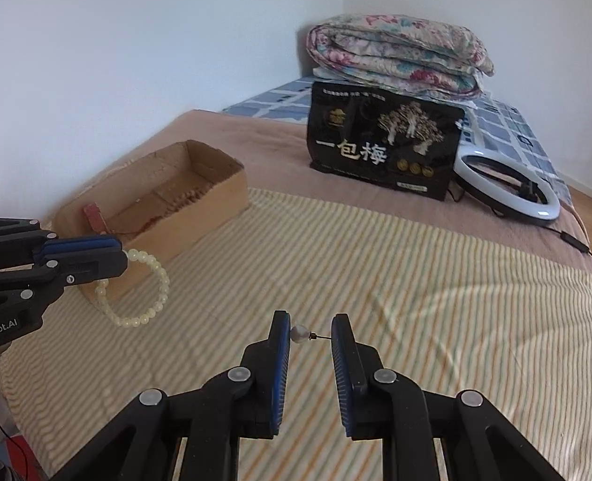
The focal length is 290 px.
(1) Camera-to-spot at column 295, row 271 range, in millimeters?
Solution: 310
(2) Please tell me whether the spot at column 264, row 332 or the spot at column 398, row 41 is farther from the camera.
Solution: spot at column 398, row 41
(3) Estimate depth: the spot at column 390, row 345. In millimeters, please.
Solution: 240
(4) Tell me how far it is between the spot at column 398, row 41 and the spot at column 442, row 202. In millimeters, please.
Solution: 829
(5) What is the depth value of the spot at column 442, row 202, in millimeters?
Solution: 404
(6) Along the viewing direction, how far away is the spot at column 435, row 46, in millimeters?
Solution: 777
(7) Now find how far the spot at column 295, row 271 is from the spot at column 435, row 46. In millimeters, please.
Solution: 999
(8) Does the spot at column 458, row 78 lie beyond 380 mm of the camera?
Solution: Yes.
